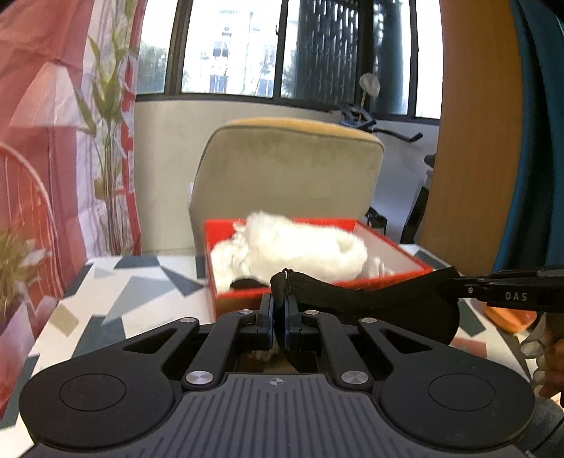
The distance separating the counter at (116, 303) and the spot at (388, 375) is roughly 47.6 cm.
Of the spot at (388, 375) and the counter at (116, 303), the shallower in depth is the spot at (388, 375).
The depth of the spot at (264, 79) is 168.8 cm.
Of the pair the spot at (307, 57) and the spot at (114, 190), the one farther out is the spot at (307, 57).
